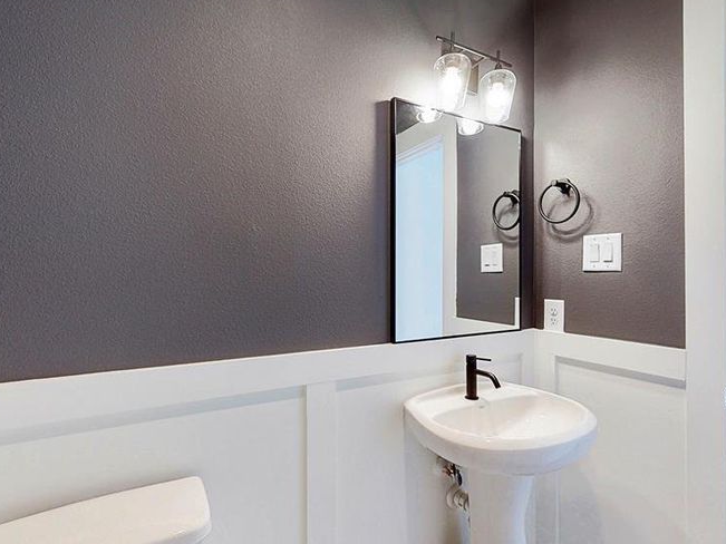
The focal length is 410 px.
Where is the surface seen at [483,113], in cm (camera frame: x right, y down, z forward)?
(44, -57, 149)

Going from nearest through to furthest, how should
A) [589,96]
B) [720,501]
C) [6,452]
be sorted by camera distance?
[6,452], [720,501], [589,96]

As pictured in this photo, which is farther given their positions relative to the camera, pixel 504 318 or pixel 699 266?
pixel 504 318

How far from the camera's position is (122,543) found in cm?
76

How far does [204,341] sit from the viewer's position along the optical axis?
1.04 meters

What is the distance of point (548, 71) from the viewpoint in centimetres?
159

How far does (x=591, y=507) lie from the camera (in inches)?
56.4

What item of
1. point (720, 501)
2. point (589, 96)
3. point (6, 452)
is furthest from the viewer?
point (589, 96)

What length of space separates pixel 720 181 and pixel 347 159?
3.38 ft

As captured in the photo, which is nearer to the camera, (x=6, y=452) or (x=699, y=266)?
(x=6, y=452)

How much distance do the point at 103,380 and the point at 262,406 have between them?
373mm

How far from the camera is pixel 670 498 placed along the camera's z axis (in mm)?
1233

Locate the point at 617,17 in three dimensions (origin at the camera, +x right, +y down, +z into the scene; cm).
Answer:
(85, -85, 138)

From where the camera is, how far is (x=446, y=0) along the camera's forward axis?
1439 millimetres

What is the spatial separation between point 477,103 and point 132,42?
1.10 m

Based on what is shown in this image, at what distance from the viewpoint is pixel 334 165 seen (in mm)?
1218

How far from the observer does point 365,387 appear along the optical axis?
1.24 m

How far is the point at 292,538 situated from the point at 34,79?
126 cm

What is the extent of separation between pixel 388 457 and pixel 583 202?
1096 millimetres

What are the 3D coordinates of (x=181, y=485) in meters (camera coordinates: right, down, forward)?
(-0.41, 0.49, 0.95)

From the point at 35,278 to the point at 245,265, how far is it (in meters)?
0.44

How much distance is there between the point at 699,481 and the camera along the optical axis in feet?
3.82

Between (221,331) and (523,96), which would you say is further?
(523,96)
